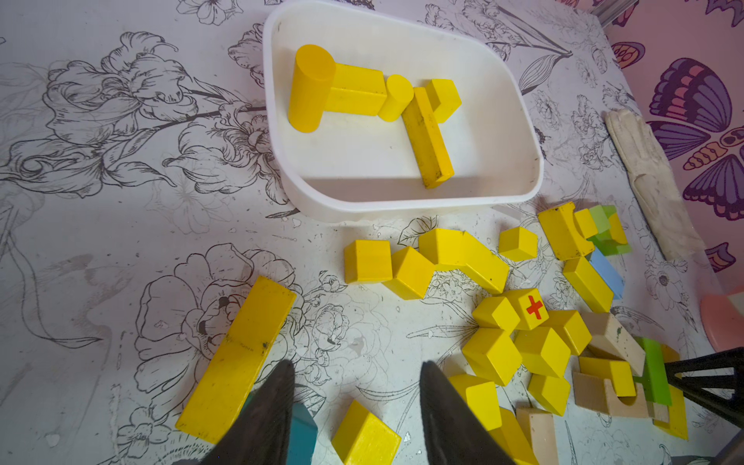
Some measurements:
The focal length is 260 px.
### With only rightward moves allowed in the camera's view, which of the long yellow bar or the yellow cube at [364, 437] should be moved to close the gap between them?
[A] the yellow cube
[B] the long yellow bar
[B]

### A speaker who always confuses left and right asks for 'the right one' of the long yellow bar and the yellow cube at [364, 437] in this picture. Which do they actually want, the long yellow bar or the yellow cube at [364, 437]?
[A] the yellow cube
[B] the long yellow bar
[B]

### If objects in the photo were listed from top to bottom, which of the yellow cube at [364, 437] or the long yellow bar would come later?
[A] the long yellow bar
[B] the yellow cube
[B]

